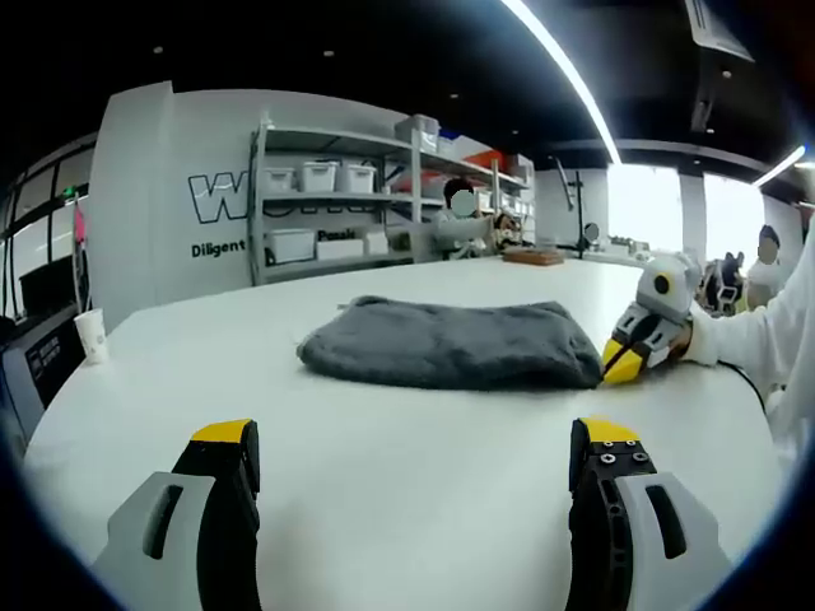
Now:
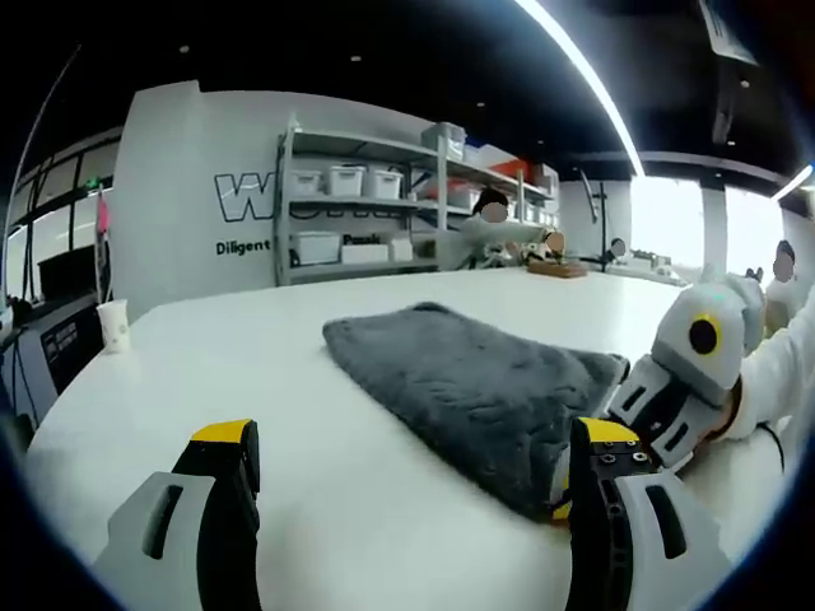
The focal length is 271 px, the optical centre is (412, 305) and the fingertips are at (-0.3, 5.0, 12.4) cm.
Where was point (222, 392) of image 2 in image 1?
[203, 395]
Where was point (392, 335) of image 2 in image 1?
[371, 327]
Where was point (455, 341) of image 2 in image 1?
[434, 328]
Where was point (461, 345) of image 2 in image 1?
[440, 331]
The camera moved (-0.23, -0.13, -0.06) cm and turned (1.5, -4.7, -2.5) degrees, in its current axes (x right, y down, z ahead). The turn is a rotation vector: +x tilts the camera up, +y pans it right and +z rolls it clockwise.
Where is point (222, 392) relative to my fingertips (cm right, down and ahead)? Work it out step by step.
Same point in image 1: (203, 395)
Lens distortion: too large to triangulate
Estimated depth ≈ 21.9 cm
Right of the camera ≈ -19.8 cm
Down from the camera ≈ 9.1 cm
From the fingertips = (right, down, depth) − fingertips = (-19.8, 9.1, 21.9) − (-0.3, 5.0, 12.4) = (-19.5, 4.1, 9.5) cm
Would the fingertips close on that exact spot? no
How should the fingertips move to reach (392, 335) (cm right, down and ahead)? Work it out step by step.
Same point in image 1: (371, 327)
Lens distortion: small
Without the rotation = (371, 327) rotated by (-1.5, 4.7, 2.5) degrees = (392, 333)
Shift in y = 333 − 335 = -2 px, too small to triangulate
Estimated depth ≈ 33.1 cm
Right of the camera = (x − centre x) × depth / focal length = (392 − 412) × 33.1 / 271 = -2.4 cm
Down from the camera = (y − centre y) × depth / focal length = (335 − 305) × 33.1 / 271 = 3.7 cm
From the fingertips = (right, down, depth) − fingertips = (-2.4, 3.7, 33.1) − (-0.3, 5.0, 12.4) = (-2.1, -1.3, 20.7) cm
Would the fingertips close on that exact spot? no
